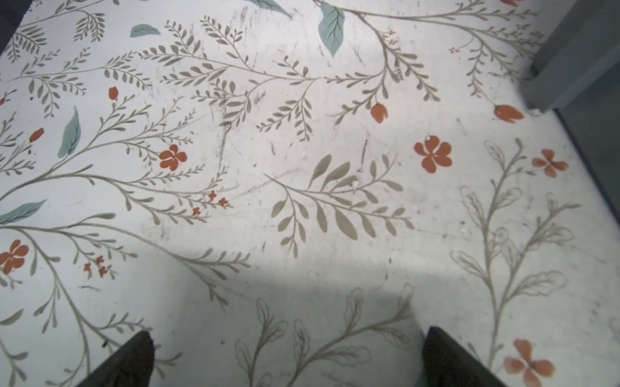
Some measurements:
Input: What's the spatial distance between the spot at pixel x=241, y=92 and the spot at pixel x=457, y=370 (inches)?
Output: The vector from the spot at pixel x=241, y=92 to the spot at pixel x=457, y=370 has a length of 5.7 inches.
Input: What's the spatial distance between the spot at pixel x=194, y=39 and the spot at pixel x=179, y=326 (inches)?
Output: The vector from the spot at pixel x=194, y=39 to the spot at pixel x=179, y=326 has a length of 6.1 inches.
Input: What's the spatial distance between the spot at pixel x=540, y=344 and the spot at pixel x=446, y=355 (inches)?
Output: The vector from the spot at pixel x=540, y=344 to the spot at pixel x=446, y=355 has a length of 1.7 inches.
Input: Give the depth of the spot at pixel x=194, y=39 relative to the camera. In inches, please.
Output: Seen from the camera, the spot at pixel x=194, y=39 lies at a depth of 6.5 inches.
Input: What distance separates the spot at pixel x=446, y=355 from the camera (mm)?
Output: The range from the camera to the spot at pixel x=446, y=355 is 85 millimetres.
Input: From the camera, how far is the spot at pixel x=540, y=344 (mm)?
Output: The spot at pixel x=540, y=344 lies at roughly 103 millimetres from the camera.
